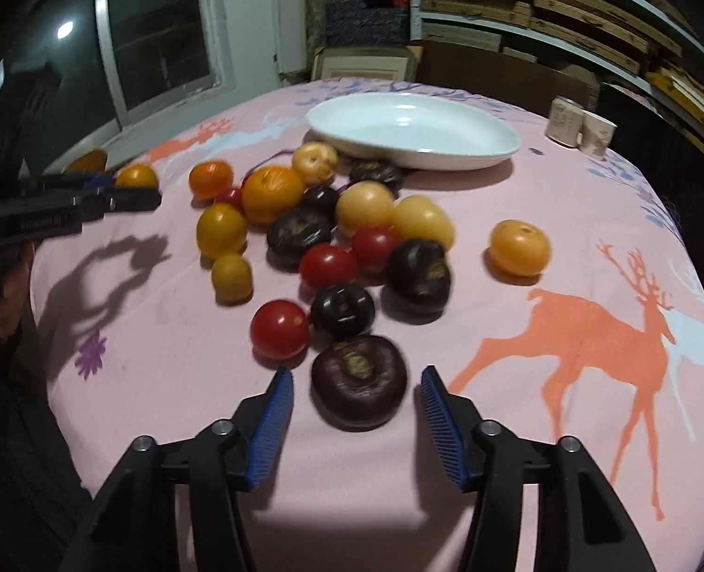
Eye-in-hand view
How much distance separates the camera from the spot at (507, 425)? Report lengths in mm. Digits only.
109
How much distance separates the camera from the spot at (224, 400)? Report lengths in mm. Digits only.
123
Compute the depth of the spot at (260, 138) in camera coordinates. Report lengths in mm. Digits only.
350
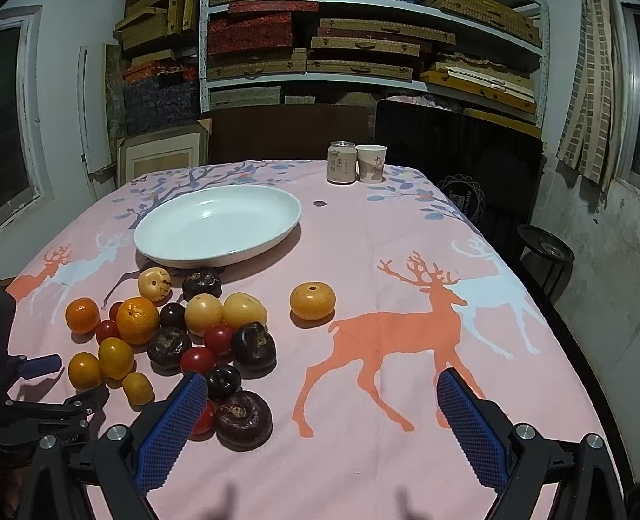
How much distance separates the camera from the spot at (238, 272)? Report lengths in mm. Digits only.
344
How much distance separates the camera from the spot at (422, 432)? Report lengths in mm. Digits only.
174
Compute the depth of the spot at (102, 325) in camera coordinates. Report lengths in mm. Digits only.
223
